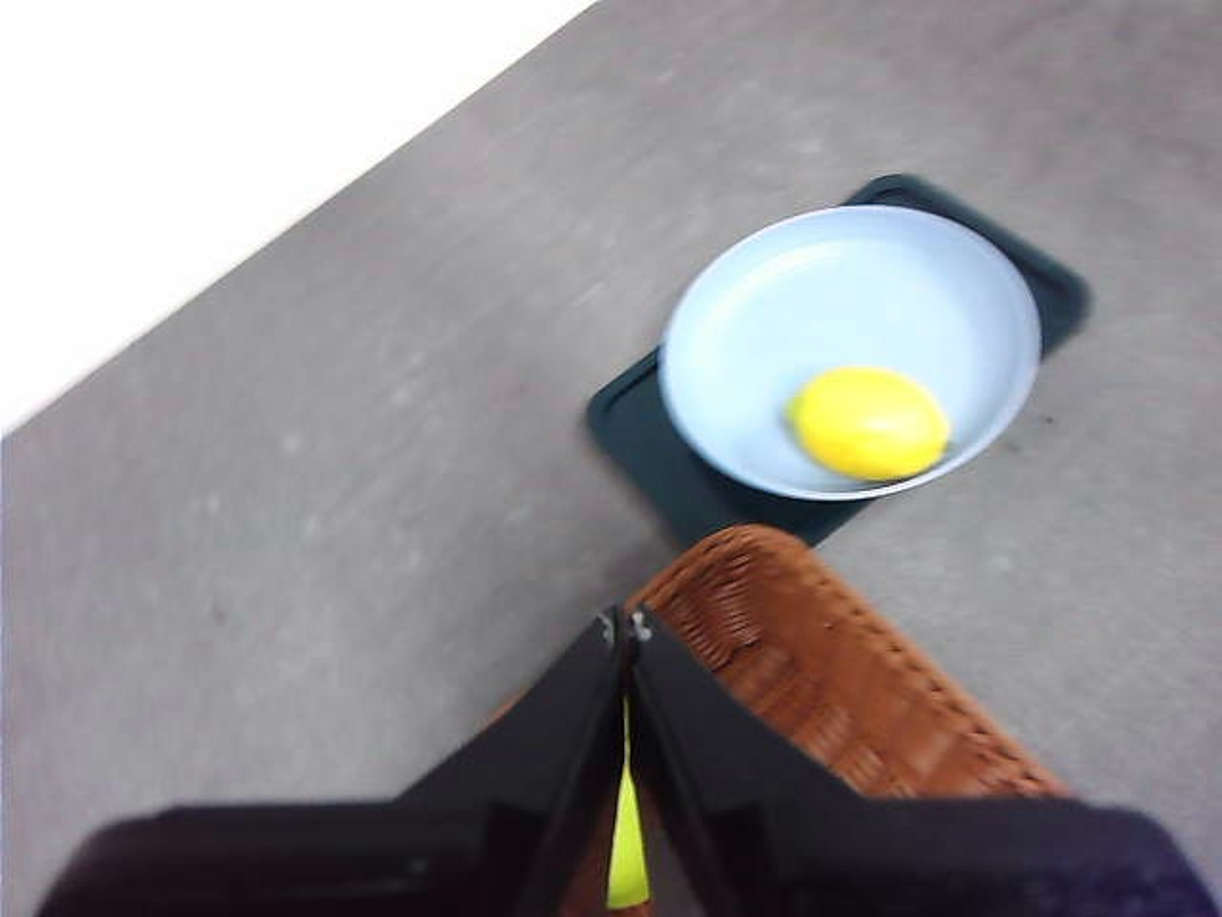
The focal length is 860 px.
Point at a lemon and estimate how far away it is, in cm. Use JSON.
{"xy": [867, 421], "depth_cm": 43.2}
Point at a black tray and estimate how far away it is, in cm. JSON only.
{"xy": [694, 495], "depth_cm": 50.4}
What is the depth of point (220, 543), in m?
0.587
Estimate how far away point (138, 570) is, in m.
0.594
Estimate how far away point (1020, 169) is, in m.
0.561
